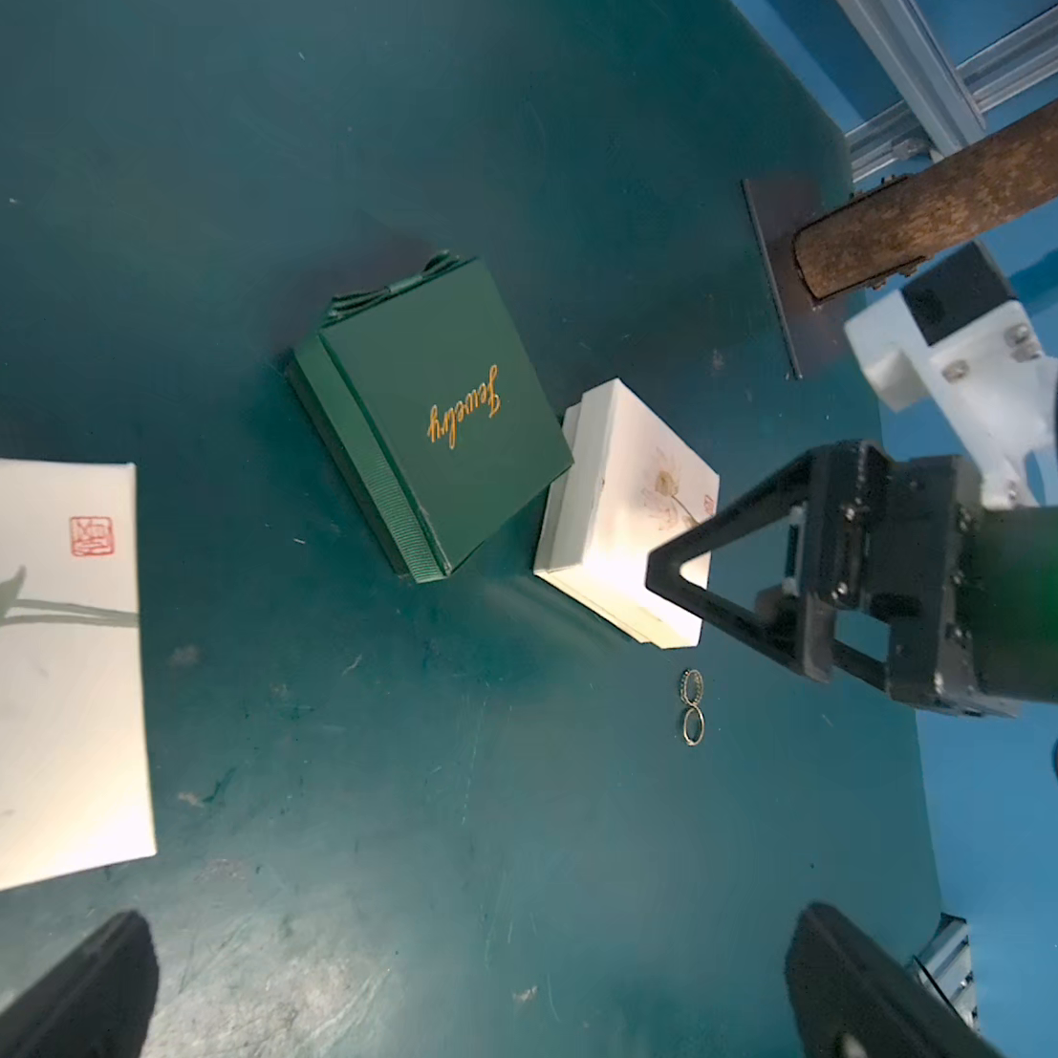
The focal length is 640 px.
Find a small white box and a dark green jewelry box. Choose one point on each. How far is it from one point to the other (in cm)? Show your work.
Small white box: pixel (639, 489), depth ≈ 28.3 cm
Dark green jewelry box: pixel (417, 385), depth ≈ 21.4 cm
Offset across the image ≈ 9.6 cm
Depth offset = 28.3 - 21.4 = 6.9 cm
Distance = √(offset across the image² + depth offset²) = √(9.6² + 6.9²) = 11.8 cm
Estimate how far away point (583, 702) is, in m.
0.30
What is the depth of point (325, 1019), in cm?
20.6
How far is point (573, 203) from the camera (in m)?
0.33
